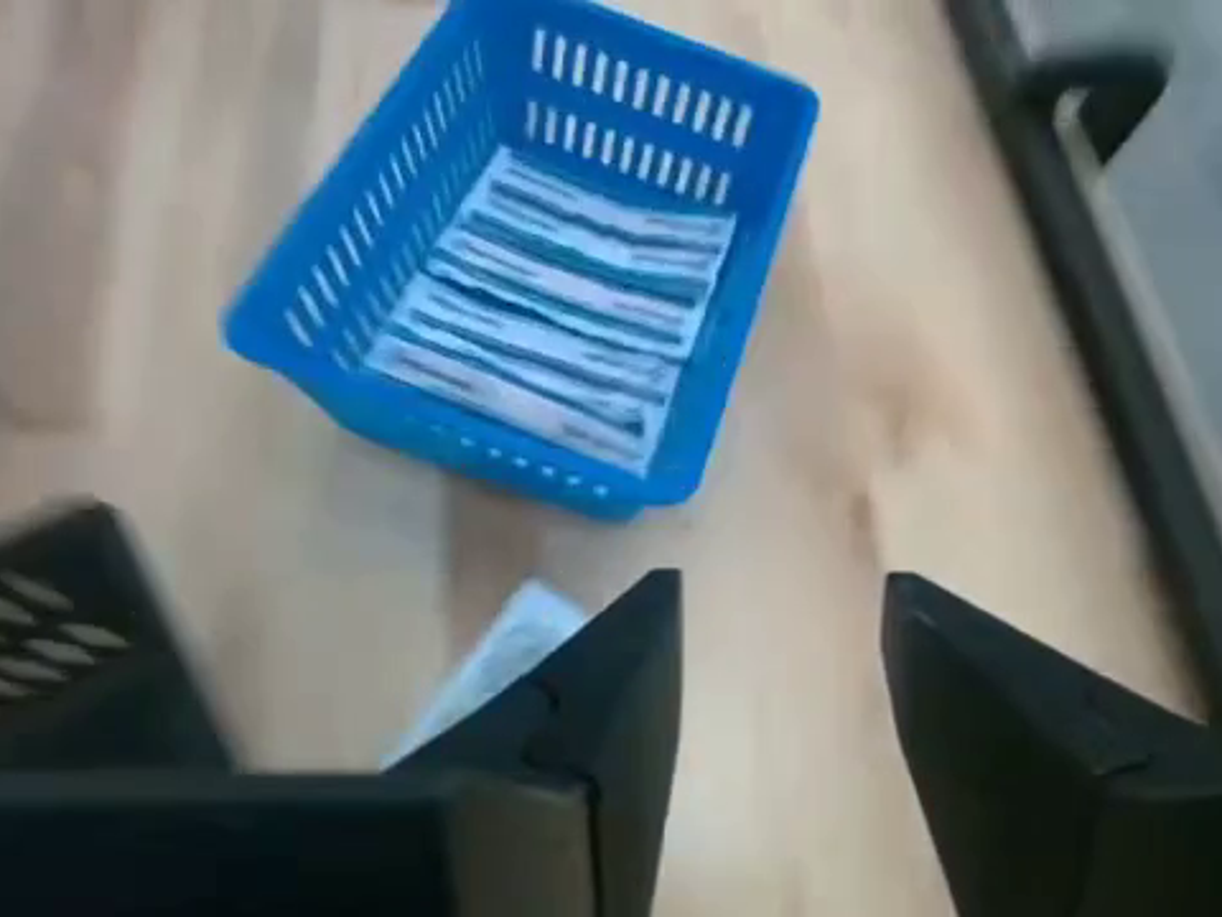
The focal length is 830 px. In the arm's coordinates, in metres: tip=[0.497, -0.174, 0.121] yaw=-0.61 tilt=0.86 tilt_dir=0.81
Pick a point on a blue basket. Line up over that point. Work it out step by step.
Blue basket: at (530, 255)
Where the gripper would land: (662, 750)
Gap right in the picture ≈ -0.051 m
Gap up in the picture ≈ 0.156 m
Picture right, in the arm's axes = (cos(yaw), sin(yaw)) = (cos(-0.61), sin(-0.61)) = (0.820, -0.573)
Picture up, in the arm's axes = (-sin(yaw), cos(yaw)) = (0.573, 0.820)
Move = gap right × picture right + gap up × picture up = -0.051 × (0.820, -0.573) + 0.156 × (0.573, 0.820) = (0.048, 0.157) m
Goal = tip + move = (0.497, -0.174) + (0.048, 0.157) = (0.545, -0.017) m
Length of the move = √(0.048² + 0.157²) = 0.164 m
Already lined up (within 0.02 m)? 0.164 ≥ 0.02, so no
